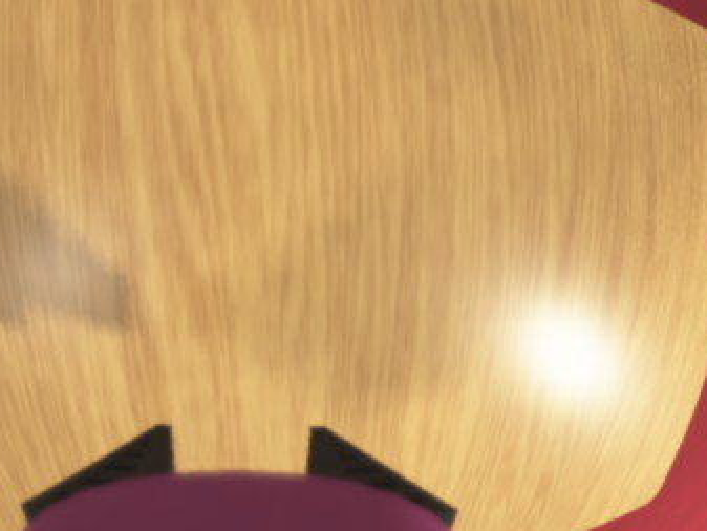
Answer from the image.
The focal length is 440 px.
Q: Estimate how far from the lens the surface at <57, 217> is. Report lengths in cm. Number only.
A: 11.8
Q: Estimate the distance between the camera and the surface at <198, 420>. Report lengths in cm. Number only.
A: 14.6
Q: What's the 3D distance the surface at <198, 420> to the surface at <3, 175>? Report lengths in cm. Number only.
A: 11.3
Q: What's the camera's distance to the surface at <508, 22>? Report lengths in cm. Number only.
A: 13.9
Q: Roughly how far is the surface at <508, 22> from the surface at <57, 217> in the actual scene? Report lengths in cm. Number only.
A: 17.2
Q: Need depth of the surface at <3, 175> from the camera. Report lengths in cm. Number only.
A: 10.9
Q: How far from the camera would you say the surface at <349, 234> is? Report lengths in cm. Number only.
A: 14.3
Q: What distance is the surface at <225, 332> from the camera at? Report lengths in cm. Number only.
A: 14.0
